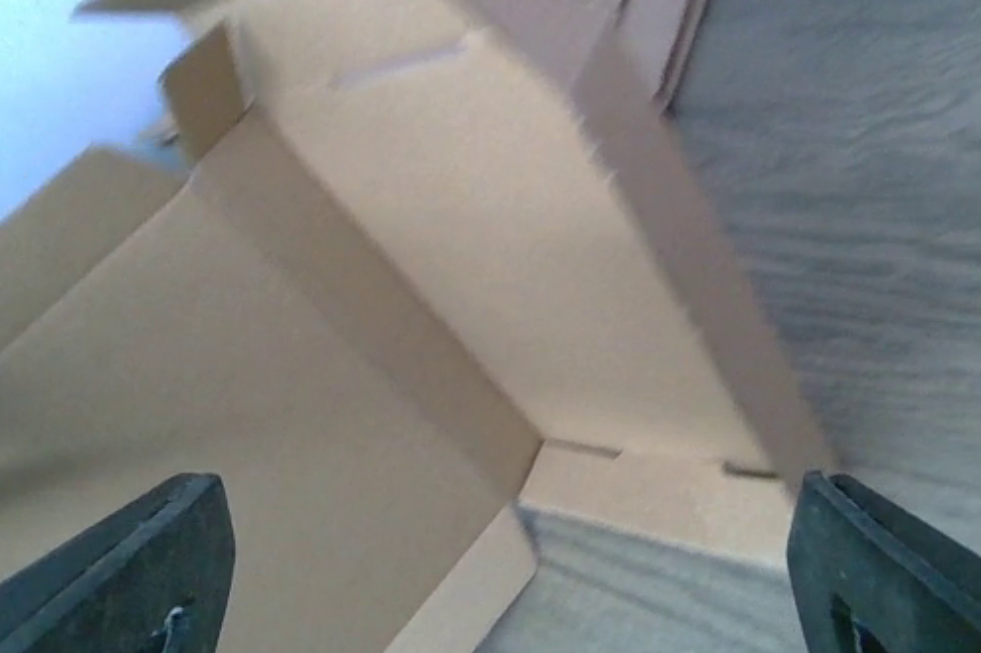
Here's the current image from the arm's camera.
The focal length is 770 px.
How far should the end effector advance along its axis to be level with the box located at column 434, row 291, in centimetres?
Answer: 18.0 cm more.
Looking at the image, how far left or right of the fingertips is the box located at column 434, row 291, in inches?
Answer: Approximately 1.1 in to the left.
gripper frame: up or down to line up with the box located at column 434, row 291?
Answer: It's down.
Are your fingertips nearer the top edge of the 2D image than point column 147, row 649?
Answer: Yes.
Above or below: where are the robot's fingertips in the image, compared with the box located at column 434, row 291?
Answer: The robot's fingertips appear below the box located at column 434, row 291 in the image.
